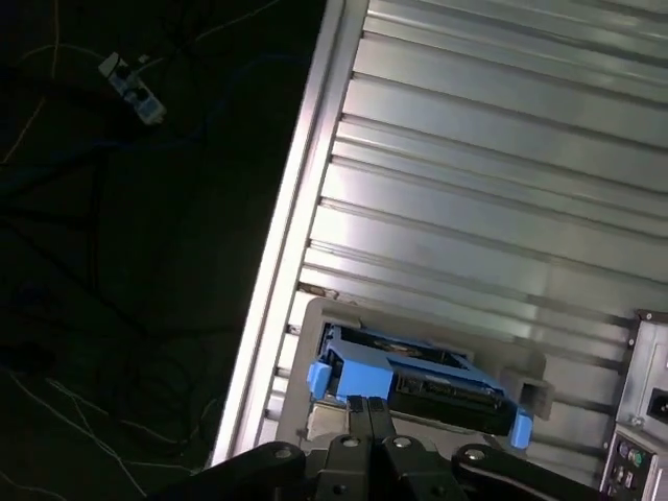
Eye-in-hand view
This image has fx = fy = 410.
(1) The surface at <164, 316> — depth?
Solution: Around 1.198 m.
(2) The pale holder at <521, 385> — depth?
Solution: Around 0.323 m.
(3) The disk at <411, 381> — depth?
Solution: Around 0.217 m.
